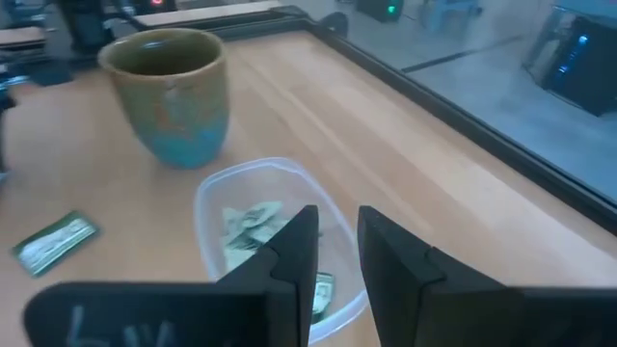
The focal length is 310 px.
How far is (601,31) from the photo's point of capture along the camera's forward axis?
212.6 centimetres

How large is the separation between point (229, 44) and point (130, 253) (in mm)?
435

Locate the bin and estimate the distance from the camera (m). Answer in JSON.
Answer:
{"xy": [250, 166], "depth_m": 0.270}

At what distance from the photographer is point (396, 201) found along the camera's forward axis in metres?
0.312

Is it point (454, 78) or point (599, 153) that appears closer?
point (599, 153)

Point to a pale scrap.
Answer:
[323,285]

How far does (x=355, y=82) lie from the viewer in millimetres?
489

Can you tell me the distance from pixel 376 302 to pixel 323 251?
170mm

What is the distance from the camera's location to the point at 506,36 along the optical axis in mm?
2683

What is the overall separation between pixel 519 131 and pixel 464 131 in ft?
6.651

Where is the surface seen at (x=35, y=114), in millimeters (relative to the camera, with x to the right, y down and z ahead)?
(-332, -71, 374)

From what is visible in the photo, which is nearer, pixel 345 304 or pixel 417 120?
pixel 345 304

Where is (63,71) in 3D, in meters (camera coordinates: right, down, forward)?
(-0.238, -0.098, 0.298)

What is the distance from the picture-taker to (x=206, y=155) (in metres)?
0.317

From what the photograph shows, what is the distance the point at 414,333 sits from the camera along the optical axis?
65 millimetres

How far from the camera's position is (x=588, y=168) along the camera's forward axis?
1.810 m

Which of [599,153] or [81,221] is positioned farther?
[599,153]

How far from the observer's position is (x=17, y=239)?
252mm

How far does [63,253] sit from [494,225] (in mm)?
377
